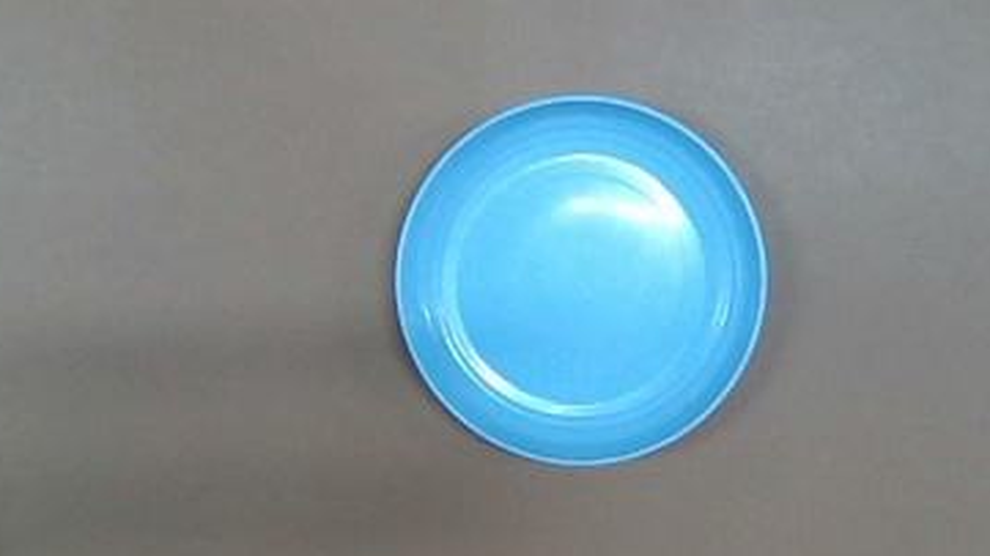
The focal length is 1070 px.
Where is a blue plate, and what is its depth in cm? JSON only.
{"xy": [582, 280], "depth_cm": 58.3}
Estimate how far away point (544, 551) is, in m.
0.610
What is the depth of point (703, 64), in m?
0.573
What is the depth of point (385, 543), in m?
0.615
